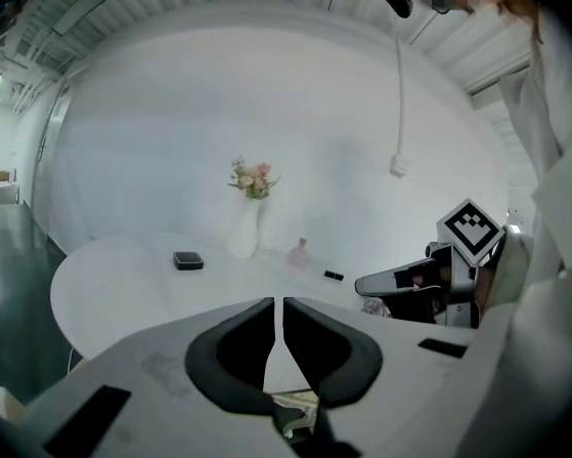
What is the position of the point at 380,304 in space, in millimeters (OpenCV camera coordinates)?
(228, 184, 327)

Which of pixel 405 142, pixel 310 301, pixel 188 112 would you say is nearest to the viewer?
pixel 310 301

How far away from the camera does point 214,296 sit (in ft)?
0.894

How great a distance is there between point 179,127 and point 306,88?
0.668 meters

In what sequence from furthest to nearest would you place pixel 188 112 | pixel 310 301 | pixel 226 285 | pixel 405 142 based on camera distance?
pixel 405 142 > pixel 188 112 > pixel 226 285 > pixel 310 301

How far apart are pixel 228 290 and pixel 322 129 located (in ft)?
2.435

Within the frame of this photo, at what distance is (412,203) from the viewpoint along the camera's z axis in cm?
71.2

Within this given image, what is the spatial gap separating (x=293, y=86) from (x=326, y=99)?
18.0cm

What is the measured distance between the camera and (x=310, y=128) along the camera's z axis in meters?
0.634

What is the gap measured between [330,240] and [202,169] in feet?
2.221

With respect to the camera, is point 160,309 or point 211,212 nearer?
point 160,309

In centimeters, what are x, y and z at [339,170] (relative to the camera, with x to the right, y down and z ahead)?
(24.7, -26.6, 66.8)

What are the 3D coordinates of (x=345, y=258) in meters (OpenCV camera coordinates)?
(0.285, 0.143, 0.719)

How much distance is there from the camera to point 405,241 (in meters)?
0.733

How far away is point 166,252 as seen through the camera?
0.350 meters

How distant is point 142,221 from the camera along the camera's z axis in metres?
0.634

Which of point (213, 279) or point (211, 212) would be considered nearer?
point (213, 279)

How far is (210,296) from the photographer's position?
0.876 ft

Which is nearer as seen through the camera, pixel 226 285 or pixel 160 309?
pixel 160 309

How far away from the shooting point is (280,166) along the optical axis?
650 millimetres

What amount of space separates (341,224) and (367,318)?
667 millimetres

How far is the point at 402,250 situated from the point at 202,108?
1.278 m

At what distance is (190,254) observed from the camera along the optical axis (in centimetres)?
35.9
